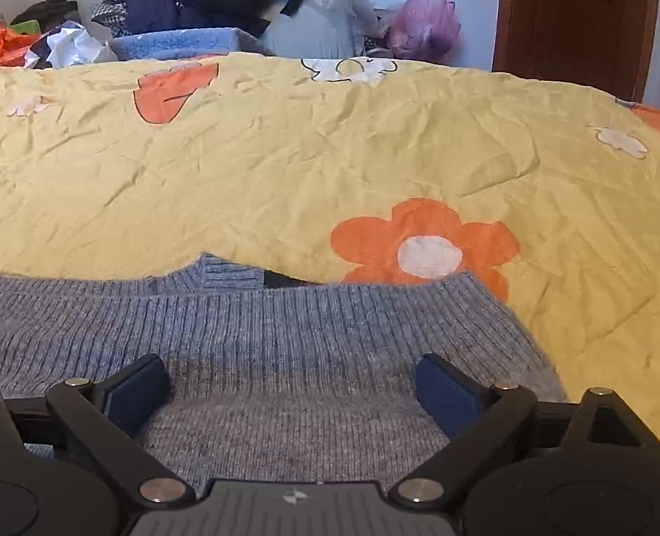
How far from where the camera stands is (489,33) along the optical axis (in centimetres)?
182.1

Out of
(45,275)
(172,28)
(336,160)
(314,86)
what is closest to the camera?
(45,275)

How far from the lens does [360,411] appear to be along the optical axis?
5.20 inches

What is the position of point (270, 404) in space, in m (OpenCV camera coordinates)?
(-0.019, 0.045, 0.138)

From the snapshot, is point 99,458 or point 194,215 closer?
point 99,458

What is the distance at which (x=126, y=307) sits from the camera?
0.552 ft

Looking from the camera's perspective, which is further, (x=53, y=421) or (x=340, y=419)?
(x=340, y=419)

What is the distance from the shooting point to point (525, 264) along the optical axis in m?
0.201

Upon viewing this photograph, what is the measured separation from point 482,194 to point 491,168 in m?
0.039

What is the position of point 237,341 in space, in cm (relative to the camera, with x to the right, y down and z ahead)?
(-3.4, 2.7, 15.6)

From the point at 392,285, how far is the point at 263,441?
0.293ft

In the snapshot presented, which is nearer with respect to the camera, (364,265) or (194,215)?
(364,265)

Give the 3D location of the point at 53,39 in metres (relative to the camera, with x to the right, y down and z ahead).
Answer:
(-0.460, -0.389, 0.559)

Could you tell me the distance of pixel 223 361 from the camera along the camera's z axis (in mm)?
149

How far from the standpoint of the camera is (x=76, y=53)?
577 mm

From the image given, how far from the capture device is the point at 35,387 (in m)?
0.116

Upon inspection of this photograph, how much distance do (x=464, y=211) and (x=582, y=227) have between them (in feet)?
0.243

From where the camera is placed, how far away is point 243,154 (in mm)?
292

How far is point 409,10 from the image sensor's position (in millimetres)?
1586

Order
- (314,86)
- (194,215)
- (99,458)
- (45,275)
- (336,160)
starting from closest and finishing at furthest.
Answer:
1. (99,458)
2. (45,275)
3. (194,215)
4. (336,160)
5. (314,86)

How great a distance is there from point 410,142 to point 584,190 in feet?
0.426

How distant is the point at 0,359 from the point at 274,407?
10.8 centimetres

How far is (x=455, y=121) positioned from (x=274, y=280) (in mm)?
227
